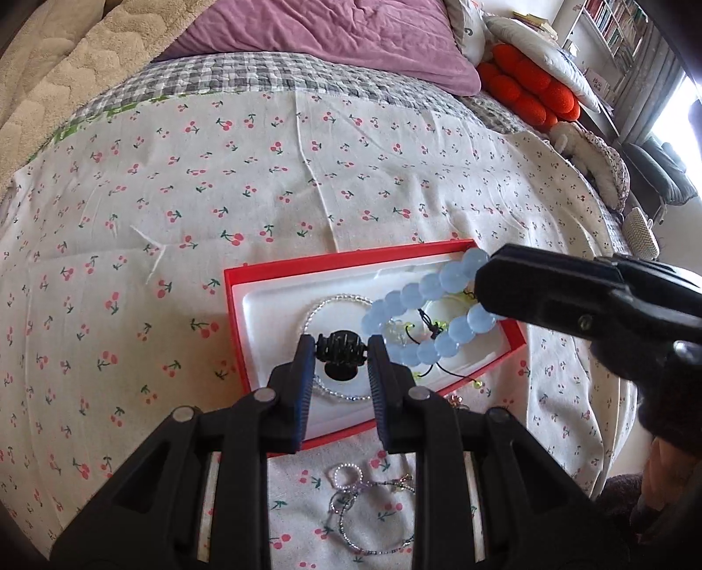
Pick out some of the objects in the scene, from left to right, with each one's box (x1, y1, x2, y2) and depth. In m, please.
- red and white box: [224, 240, 526, 449], 0.143 m
- silver beaded bracelet: [329, 463, 416, 556], 0.129 m
- orange cushion: [476, 62, 501, 85], 0.606 m
- orange cushion: [487, 75, 523, 107], 0.586 m
- orange cushion: [512, 93, 546, 127], 0.580 m

